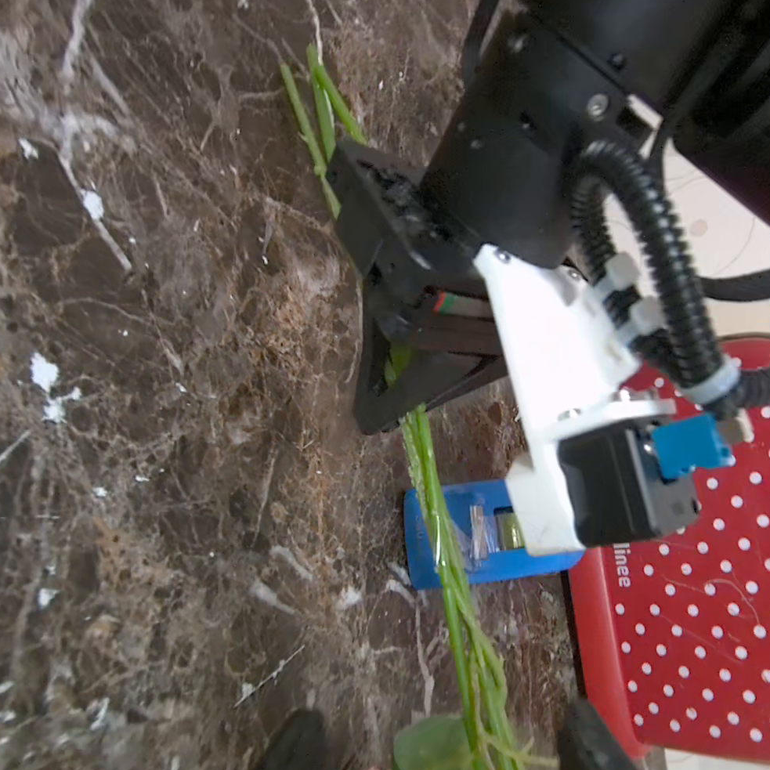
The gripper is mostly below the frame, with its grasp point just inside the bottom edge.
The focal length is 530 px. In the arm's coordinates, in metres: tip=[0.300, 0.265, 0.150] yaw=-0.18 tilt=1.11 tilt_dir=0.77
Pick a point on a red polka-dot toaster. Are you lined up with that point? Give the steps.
Red polka-dot toaster: at (749, 583)
Going straight down, the gripper lands at: (137, 683)
Offset right in the image ≈ 0.284 m
Offset up in the image ≈ 0.046 m
Image right, in the arm's axes = (cos(yaw), sin(yaw)) = (cos(-0.18), sin(-0.18)) = (0.984, -0.179)
Image up, in the arm's axes = (-sin(yaw), cos(yaw)) = (0.179, 0.984)
Move = offset right × image right + offset up × image up = 0.284 × (0.984, -0.179) + 0.046 × (0.179, 0.984) = (0.288, -0.006) m
New position = tip + move = (0.300, 0.265) + (0.288, -0.006) = (0.588, 0.259) m
Distance to move = √(0.288² + (-0.006)²) = 0.288 m
Lined up (within 0.02 m)? 0.288 ≥ 0.02, so no
